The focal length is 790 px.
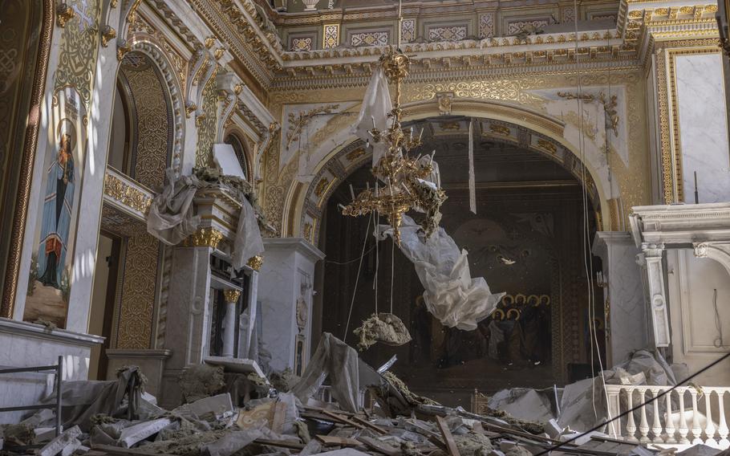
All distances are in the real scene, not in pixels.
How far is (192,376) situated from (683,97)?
8332mm

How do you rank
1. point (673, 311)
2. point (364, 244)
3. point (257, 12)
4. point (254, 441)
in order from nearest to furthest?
1. point (254, 441)
2. point (673, 311)
3. point (257, 12)
4. point (364, 244)

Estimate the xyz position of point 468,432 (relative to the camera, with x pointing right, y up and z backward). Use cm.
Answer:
(91, -180, -695)

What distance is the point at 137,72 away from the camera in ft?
36.2

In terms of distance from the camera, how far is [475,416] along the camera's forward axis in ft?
28.2

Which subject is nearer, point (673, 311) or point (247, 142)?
point (673, 311)

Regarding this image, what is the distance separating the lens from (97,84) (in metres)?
9.10

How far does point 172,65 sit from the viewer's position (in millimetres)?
11117

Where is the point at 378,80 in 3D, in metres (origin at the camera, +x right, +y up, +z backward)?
(0.16, 1.81, -9.73)

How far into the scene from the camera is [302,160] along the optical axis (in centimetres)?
1416

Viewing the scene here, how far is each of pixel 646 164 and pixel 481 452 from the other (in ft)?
27.8

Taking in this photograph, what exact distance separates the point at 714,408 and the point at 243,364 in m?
5.69

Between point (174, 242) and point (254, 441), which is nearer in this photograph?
point (254, 441)

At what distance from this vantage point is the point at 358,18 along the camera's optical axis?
1441cm

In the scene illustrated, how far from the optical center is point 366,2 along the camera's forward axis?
48.2 feet

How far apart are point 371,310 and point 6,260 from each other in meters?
12.0

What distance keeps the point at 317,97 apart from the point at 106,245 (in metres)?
4.88

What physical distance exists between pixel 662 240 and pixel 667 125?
2.51 meters

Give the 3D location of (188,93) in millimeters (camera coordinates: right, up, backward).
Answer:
(-2568, 1951, -11469)

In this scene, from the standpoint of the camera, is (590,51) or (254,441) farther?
(590,51)

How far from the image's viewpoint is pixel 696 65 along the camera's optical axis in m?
12.1

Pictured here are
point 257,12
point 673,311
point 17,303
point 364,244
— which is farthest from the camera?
point 364,244

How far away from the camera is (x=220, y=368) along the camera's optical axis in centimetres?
898
